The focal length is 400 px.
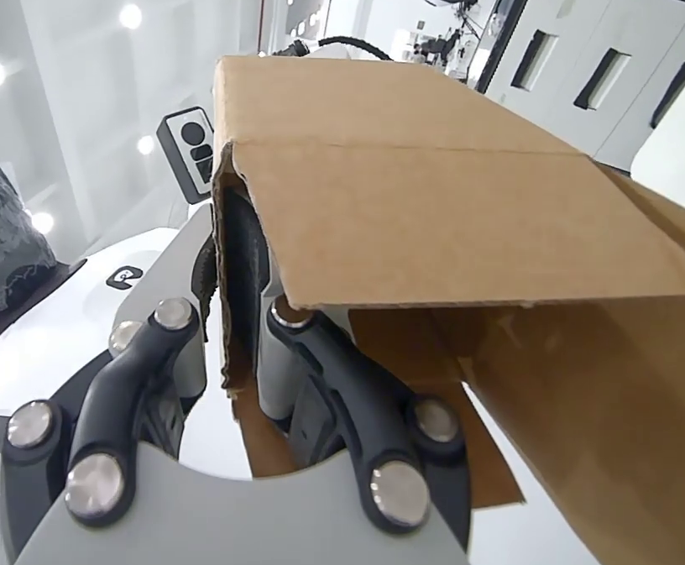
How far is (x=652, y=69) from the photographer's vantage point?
0.766 metres

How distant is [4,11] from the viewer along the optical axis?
226.7 centimetres

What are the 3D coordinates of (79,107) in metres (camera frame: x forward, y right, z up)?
(3.314, -2.589, 1.684)

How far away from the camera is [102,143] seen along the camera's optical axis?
381.6 cm

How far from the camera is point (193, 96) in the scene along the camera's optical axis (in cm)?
506.1

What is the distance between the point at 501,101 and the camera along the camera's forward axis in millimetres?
910

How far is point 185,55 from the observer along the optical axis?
4539 mm

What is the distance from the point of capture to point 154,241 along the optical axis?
41.1 cm

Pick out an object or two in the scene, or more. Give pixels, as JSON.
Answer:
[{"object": "carton", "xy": [449, 206]}]

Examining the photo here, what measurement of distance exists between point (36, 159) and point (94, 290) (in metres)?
4.008

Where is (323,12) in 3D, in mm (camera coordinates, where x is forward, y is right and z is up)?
(6861, -313, 4996)

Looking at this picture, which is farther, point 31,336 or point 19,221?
point 19,221

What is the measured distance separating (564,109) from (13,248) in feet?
3.359

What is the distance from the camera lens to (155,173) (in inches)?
193.90

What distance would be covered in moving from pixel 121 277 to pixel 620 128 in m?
0.982

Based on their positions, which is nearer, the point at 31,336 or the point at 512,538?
the point at 31,336

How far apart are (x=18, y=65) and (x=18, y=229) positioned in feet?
11.758

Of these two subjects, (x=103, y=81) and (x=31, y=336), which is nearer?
(x=31, y=336)
